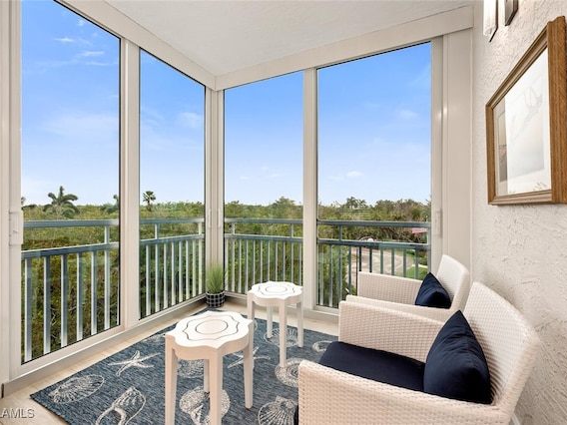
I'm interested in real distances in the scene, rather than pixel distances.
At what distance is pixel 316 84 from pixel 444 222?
1813 mm

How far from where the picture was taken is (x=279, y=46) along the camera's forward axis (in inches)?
111

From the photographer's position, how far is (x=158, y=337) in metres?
2.49

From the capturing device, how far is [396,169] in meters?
2.62

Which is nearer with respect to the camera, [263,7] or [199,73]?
[263,7]

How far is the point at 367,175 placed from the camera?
8.96 ft

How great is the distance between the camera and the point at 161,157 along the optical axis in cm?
289

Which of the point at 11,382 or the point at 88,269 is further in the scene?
the point at 88,269

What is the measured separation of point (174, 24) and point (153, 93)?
640mm

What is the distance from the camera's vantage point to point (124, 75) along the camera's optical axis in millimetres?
2482

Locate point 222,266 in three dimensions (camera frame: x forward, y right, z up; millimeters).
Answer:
(3475, -741, -657)

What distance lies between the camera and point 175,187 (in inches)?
120

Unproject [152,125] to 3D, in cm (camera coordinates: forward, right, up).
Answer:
(279, -127, 84)

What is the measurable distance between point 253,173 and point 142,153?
1169 millimetres

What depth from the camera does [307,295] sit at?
9.76 feet

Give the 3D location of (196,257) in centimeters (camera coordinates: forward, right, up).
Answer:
(336, -102, -53)

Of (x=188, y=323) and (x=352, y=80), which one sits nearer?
(x=188, y=323)

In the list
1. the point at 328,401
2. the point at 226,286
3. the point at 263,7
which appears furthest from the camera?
the point at 226,286

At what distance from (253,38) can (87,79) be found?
4.75ft

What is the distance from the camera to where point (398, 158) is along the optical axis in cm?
262

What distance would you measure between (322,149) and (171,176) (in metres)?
1.59

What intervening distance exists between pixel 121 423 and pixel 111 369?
23.7 inches

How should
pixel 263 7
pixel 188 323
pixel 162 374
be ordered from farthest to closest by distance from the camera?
pixel 263 7 > pixel 162 374 > pixel 188 323
